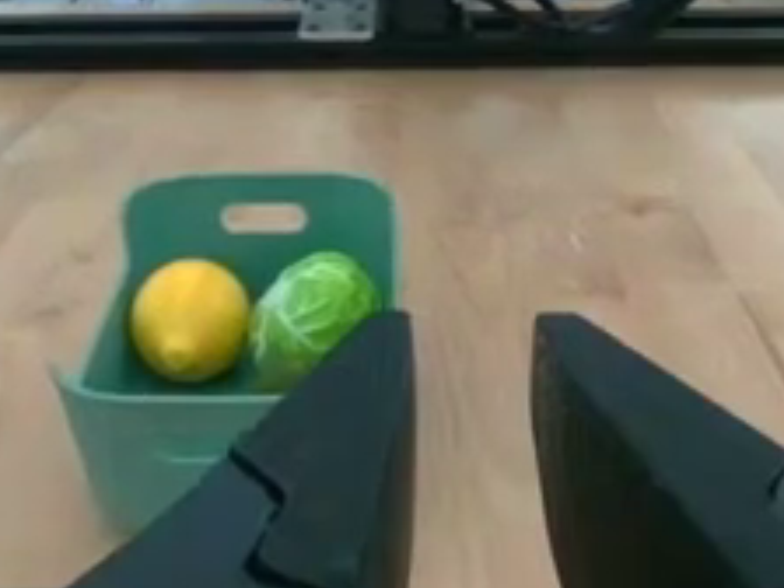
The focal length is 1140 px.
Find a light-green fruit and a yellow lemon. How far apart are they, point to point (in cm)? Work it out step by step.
Light-green fruit: at (316, 313), depth ≈ 38.0 cm
Yellow lemon: at (187, 313), depth ≈ 38.8 cm
Difference in the image plane ≈ 4.5 cm
Depth difference = 38.8 - 38.0 = 0.8 cm
Total distance = √(difference in the image plane² + depth difference²) = √(4.5² + 0.8²) = 4.6 cm
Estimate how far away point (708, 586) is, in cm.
6.5
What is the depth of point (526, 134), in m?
0.64
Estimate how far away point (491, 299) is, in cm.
47.4
